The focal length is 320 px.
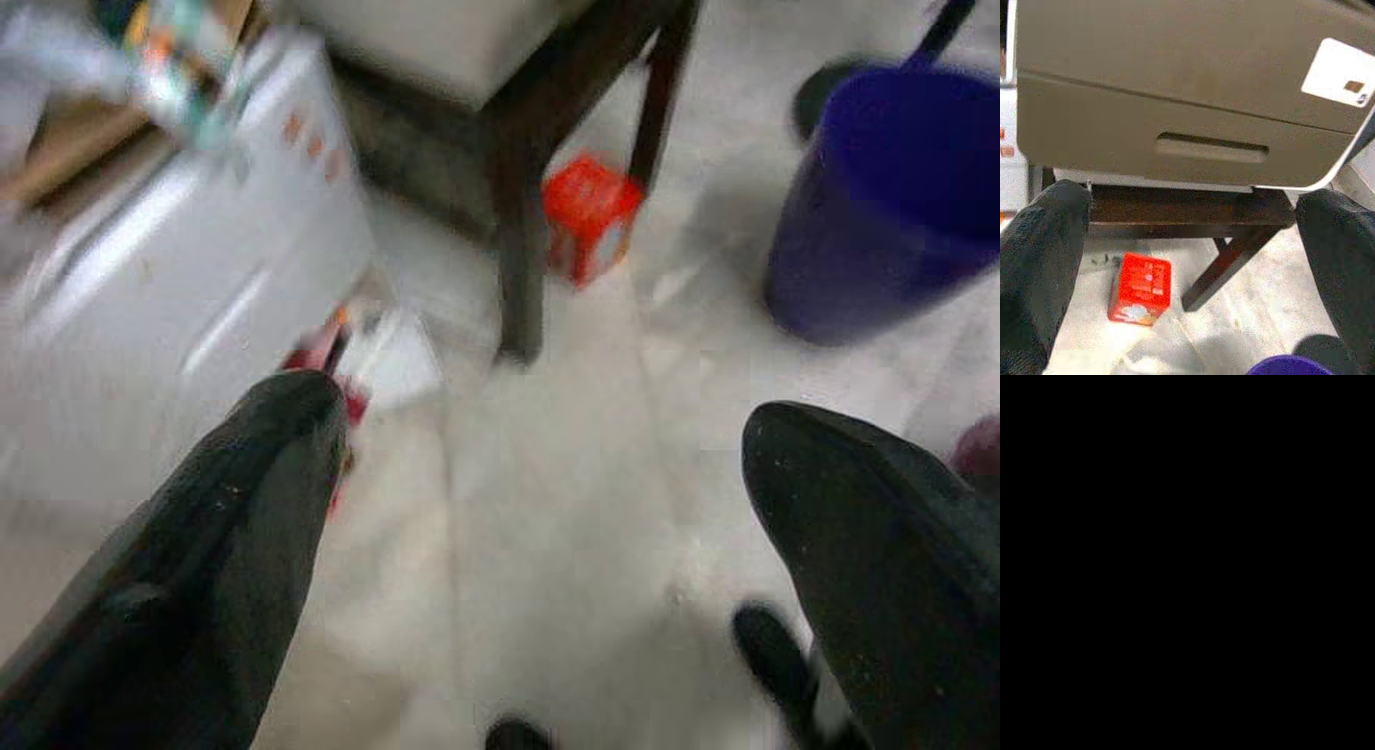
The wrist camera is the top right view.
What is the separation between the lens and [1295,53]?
258 millimetres

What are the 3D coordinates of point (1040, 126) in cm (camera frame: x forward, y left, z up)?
(25.0, 11.8, 4.9)

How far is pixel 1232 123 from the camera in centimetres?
28.8

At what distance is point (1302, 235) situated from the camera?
10.4 centimetres

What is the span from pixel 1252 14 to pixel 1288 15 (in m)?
0.029

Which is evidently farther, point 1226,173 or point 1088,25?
point 1226,173

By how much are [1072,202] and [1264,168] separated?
283 millimetres

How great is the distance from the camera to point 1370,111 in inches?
12.47

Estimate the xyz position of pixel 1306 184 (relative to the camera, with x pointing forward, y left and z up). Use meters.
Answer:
(0.375, -0.137, 0.003)

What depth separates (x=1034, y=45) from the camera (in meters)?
0.210

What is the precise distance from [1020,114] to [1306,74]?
0.769ft

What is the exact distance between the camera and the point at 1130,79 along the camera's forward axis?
9.42 inches

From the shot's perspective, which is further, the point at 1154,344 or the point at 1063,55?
the point at 1154,344

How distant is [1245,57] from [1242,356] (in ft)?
2.500

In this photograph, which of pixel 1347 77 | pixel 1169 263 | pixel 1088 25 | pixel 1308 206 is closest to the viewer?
pixel 1308 206

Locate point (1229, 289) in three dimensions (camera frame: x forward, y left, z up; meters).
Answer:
(0.893, -0.115, -0.283)

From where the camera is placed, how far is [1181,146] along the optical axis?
30.0 cm

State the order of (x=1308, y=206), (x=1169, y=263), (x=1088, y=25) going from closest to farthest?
(x=1308, y=206)
(x=1088, y=25)
(x=1169, y=263)

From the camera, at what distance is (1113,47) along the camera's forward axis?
0.221 m

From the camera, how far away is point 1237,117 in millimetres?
285

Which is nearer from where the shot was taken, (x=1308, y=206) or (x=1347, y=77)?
(x=1308, y=206)

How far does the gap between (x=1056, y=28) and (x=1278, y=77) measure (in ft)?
0.575

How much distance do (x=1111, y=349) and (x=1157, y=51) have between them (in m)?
0.663
